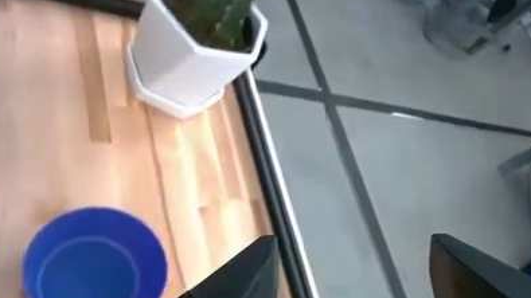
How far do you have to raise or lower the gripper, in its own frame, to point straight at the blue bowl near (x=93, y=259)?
6.5 inches down
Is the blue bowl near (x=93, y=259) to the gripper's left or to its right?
Left
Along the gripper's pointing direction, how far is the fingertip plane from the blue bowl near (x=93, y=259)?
11.2 inches
